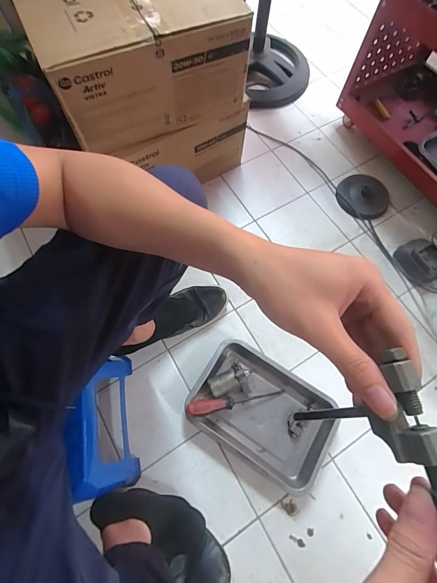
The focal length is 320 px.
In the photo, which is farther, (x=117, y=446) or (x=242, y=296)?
(x=242, y=296)

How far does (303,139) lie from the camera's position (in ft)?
3.340

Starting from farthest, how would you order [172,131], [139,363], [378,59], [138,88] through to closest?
1. [378,59]
2. [139,363]
3. [172,131]
4. [138,88]

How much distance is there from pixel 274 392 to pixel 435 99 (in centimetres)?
100.8

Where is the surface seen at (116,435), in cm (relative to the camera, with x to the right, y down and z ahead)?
(-22.6, 31.5, 74.8)

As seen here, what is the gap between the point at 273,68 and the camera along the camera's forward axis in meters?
1.039

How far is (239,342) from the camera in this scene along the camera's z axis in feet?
2.589

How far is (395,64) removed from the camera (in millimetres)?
938

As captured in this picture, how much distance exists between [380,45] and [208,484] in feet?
3.943

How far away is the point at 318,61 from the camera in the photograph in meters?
1.156

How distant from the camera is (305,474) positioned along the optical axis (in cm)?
72.3

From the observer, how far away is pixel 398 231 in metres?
0.933

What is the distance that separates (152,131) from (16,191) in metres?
0.523

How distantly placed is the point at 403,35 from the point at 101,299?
1.084 m

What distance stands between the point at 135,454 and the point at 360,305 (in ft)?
2.248

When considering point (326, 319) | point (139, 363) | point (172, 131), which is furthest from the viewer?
point (139, 363)

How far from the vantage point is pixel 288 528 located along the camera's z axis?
712 mm

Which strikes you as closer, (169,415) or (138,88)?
(138,88)

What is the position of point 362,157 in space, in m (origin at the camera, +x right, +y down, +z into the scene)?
(0.473, -0.443, 1.018)

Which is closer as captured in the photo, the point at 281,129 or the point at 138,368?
the point at 138,368

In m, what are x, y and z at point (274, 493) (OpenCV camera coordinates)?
(0.118, 0.420, 0.722)

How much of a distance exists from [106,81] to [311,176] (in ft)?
2.163

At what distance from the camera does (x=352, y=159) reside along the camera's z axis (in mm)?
1010
